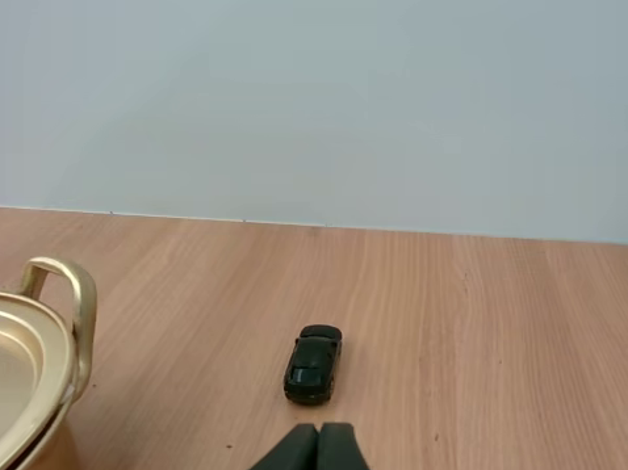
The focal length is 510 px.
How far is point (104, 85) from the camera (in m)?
0.439
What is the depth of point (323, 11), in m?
0.391
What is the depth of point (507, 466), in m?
0.267
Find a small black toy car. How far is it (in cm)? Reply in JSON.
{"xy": [308, 380], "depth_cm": 29.1}
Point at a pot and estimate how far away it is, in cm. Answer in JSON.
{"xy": [22, 365], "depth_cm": 22.8}
